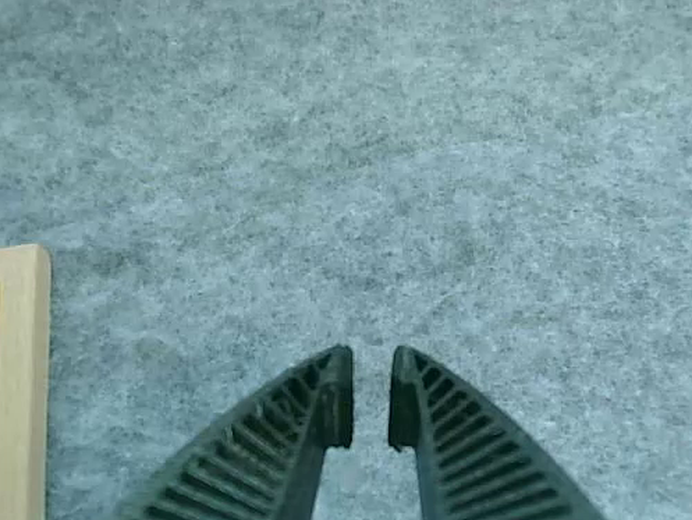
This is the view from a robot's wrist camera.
**Question:** Give the depth of the carpet at (489, 120) relative to the camera.
**Answer:** 0.20 metres

**Question:** distance camera the spot at pixel (146, 205)
**Answer:** 0.19 metres

**Question:** Does the spot at pixel (261, 144) appear closer to the camera than the spot at pixel (511, 331) in this picture?
**Answer:** no

**Question:** Give me the depth of the spot at pixel (112, 45).
**Answer:** 0.22 metres

**Question:** What distance separates the spot at pixel (464, 289) from the camera?
**Answer:** 0.18 metres

